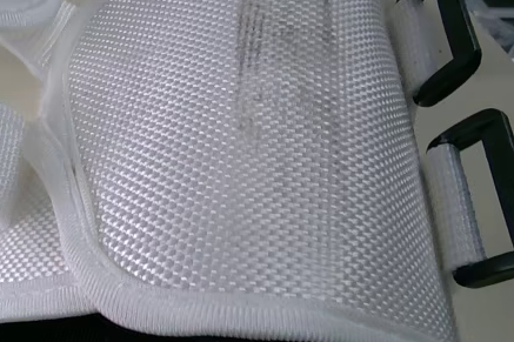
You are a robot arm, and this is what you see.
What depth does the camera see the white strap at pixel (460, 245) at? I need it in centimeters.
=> 10.1
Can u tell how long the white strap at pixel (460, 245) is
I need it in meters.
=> 0.028
